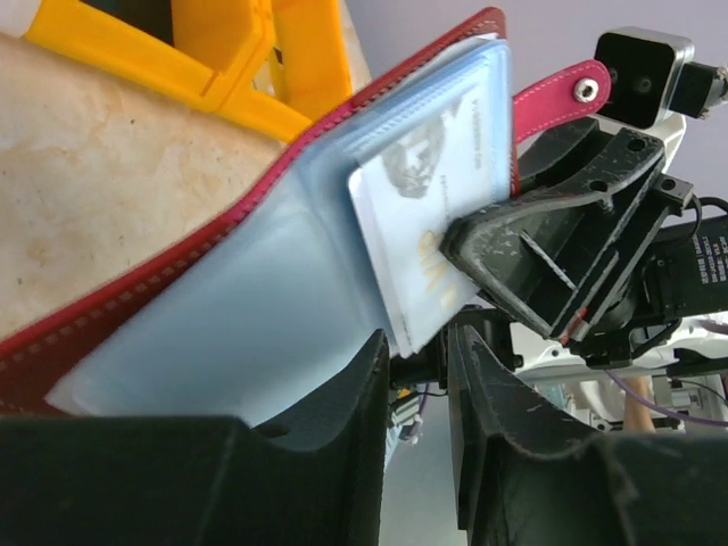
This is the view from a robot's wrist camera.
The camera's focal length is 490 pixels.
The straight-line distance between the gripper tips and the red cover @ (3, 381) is 99 mm.
